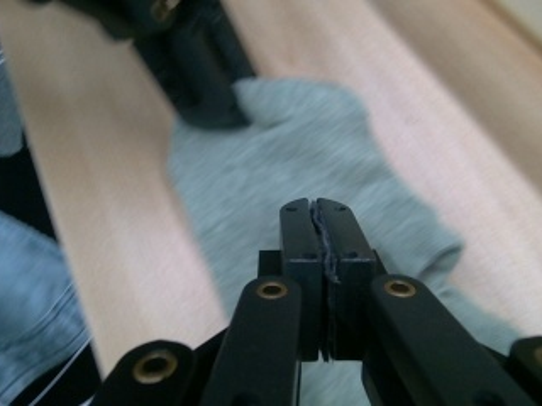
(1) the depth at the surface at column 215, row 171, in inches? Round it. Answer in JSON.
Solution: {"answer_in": 6}
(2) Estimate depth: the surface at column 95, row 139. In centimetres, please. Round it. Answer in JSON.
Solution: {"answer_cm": 17}
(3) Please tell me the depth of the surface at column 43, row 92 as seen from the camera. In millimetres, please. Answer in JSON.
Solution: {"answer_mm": 181}
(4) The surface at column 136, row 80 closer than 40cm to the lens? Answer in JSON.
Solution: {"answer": true}
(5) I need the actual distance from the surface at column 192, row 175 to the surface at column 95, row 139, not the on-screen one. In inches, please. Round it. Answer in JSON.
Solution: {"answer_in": 2}
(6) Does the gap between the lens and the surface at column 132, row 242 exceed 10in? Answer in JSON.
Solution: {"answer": false}
